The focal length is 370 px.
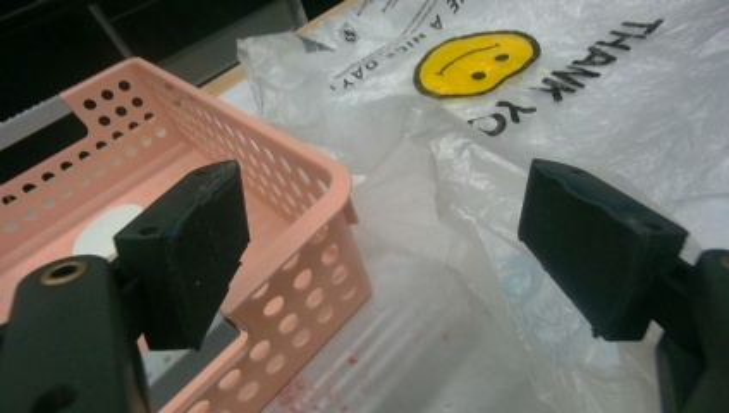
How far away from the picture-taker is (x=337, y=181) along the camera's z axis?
0.14 metres

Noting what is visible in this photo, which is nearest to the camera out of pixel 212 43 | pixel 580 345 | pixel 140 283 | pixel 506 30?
pixel 140 283

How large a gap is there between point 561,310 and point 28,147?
78.19 inches

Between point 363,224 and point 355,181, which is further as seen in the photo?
point 355,181

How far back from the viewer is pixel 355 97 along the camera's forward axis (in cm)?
33.7

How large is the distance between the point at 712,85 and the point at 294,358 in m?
0.31

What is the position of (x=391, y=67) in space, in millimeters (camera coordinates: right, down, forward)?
(24, -132, 353)

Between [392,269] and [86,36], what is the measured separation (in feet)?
5.29

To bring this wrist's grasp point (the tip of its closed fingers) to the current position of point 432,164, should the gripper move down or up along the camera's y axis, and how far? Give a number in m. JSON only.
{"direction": "up", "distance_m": 0.025}

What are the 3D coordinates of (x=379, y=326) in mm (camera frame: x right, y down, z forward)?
(7, 59, 187)

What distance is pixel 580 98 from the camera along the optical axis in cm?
26.6

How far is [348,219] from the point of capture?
0.16 m

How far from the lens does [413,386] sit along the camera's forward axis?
0.16 m

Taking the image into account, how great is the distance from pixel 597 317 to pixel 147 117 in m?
0.36

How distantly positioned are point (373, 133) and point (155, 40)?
5.080 ft

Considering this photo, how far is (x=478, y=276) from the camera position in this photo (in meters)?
0.19

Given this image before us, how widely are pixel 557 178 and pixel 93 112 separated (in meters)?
0.35

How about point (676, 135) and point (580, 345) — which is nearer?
point (580, 345)

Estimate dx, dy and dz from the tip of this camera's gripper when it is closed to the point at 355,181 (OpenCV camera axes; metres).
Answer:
(-0.012, -0.014, 0.156)

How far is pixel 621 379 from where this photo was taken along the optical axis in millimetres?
147

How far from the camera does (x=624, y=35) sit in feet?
1.00

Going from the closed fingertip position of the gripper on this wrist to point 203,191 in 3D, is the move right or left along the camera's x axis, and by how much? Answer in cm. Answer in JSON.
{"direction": "left", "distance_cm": 4.2}

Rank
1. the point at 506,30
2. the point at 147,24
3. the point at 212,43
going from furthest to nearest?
1. the point at 212,43
2. the point at 147,24
3. the point at 506,30

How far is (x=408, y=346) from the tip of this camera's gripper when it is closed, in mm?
100

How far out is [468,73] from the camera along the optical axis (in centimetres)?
31.8

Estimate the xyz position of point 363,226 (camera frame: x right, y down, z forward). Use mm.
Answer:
(-1, 12, 234)

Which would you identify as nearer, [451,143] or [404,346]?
[404,346]
